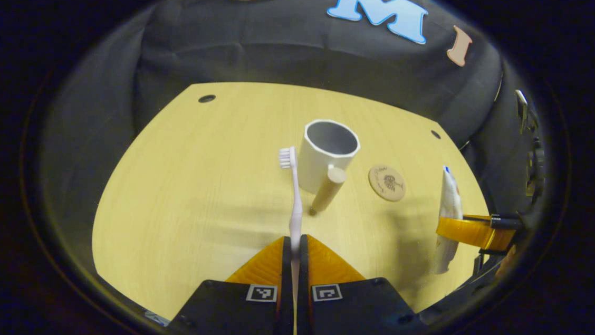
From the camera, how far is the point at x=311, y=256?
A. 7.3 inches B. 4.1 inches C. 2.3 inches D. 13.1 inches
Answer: B. 4.1 inches
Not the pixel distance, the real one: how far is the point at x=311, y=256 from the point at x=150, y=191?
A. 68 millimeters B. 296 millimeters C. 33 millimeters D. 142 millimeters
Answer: B. 296 millimeters
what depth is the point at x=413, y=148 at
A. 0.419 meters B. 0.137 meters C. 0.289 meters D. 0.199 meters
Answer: A. 0.419 meters
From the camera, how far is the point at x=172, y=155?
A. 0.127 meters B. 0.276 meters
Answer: B. 0.276 meters
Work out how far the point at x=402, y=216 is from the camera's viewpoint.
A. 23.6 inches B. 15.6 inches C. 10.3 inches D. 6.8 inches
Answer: C. 10.3 inches
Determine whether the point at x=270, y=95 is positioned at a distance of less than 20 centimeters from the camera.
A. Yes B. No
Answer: B. No
